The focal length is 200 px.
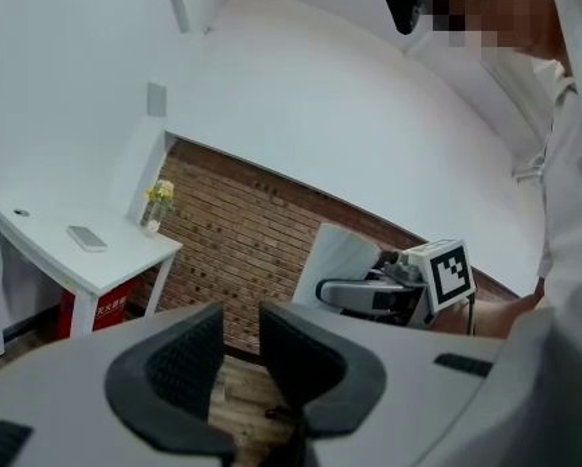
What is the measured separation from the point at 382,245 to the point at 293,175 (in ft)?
3.06

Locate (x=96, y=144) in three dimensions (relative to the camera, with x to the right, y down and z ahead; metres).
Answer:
(-0.978, -0.442, 0.671)

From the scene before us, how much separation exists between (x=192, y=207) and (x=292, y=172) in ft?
2.39

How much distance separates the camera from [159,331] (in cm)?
7.4

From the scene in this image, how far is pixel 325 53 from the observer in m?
1.26

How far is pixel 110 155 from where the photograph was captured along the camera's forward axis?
81.6 cm

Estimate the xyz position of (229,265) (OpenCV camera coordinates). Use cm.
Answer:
(-42.8, 23.5, 138.6)

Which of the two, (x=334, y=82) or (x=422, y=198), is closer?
(x=334, y=82)

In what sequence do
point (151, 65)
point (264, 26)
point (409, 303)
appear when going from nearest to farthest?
point (409, 303) → point (151, 65) → point (264, 26)

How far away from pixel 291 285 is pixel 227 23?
6.981ft

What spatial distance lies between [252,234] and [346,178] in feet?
2.47

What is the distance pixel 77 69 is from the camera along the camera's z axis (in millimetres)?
358

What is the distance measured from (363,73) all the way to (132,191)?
1938mm

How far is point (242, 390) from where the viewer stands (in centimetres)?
115.2

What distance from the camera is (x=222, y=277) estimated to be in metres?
1.38

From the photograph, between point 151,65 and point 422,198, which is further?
point 422,198

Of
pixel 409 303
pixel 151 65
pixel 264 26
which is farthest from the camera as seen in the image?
pixel 264 26

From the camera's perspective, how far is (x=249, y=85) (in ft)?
3.78

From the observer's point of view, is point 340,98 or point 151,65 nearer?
point 151,65

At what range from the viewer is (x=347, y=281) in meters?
0.22

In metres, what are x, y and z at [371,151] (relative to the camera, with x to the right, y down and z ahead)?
(0.600, -0.572, 1.395)

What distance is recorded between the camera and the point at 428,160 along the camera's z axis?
154.0cm

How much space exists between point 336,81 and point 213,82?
2.993 feet
